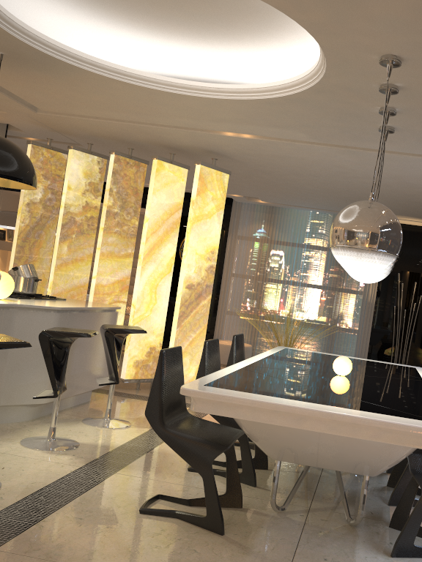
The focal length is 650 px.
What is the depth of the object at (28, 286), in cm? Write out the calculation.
Endpoints: (13, 279), (40, 280)
Real span ~ 23.6 cm
Span in pixels = sqrt((40 - 13)**2 + (280 - 279)**2) = 27 px
Depth = focal length * real span / span in pixels = 650 * 23.6 / 27 = 568.1 cm
